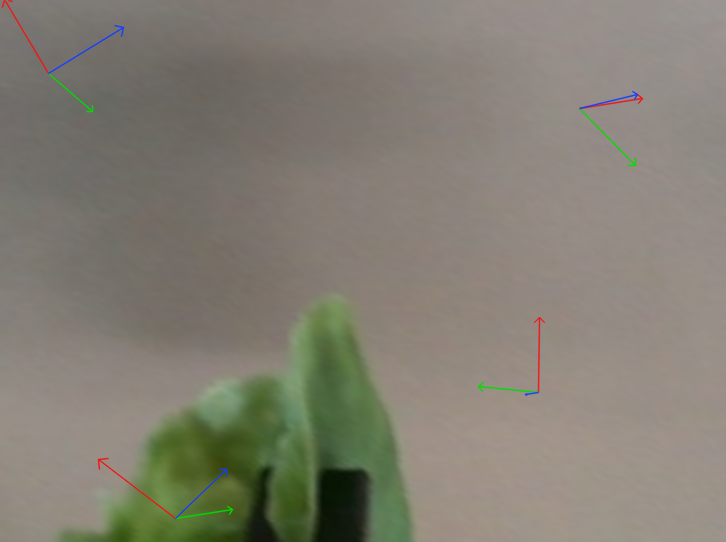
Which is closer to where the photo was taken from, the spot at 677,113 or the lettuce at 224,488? lettuce at 224,488
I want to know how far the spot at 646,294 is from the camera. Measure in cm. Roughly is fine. 32
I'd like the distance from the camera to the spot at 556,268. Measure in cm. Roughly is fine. 31
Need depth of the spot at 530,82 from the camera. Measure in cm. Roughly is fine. 28
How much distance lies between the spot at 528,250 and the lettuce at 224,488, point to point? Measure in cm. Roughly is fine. 17
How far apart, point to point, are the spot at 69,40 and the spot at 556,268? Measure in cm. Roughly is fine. 16
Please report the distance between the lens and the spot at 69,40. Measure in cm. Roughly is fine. 29
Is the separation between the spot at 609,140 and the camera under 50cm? Yes
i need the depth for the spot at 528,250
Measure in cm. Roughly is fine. 31
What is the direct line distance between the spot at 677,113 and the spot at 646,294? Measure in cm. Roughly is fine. 6
